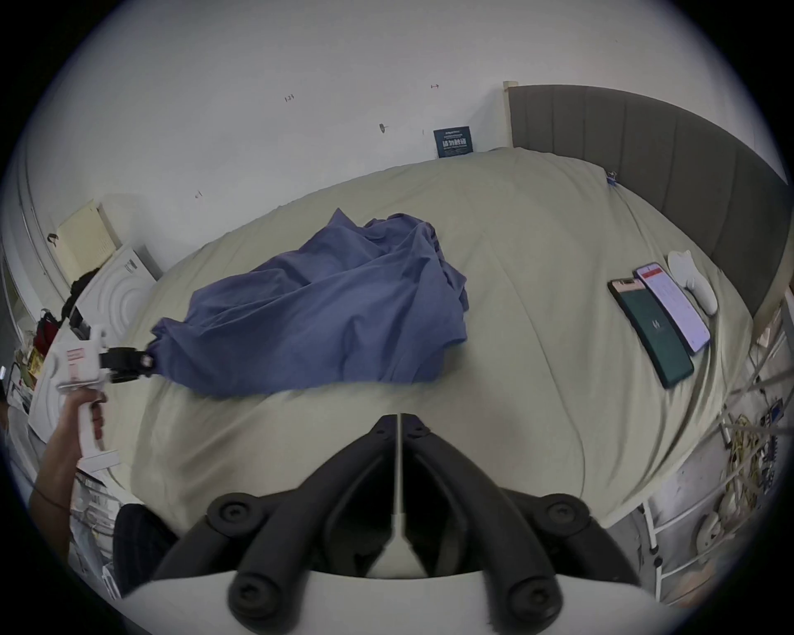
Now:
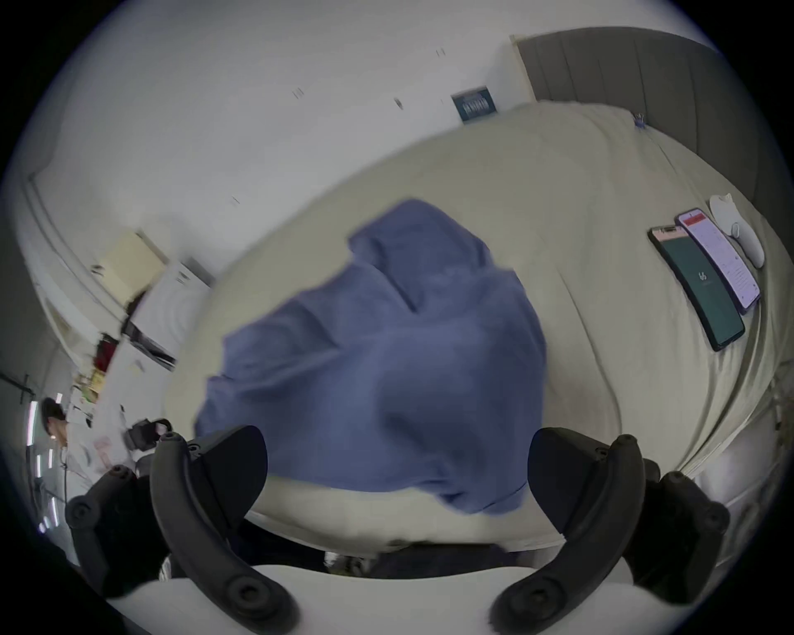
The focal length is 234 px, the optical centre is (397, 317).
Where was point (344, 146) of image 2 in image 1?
[320, 159]
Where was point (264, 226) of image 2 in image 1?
[223, 227]
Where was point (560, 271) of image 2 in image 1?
[529, 318]
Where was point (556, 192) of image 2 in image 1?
[527, 241]
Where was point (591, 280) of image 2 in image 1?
[556, 327]
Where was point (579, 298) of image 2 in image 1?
[546, 344]
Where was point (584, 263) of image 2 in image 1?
[550, 312]
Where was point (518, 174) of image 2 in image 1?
[492, 218]
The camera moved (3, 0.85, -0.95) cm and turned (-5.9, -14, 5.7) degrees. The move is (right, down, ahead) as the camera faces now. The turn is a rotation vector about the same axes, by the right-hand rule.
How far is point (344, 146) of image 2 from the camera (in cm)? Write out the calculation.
Match in image 1: (320, 159)
Lens distortion: too large to triangulate
Depth by eye ≈ 86.0 cm
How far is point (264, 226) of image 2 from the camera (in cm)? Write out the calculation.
Match in image 1: (223, 227)
Lens distortion: too large to triangulate
Depth by eye ≈ 113.4 cm
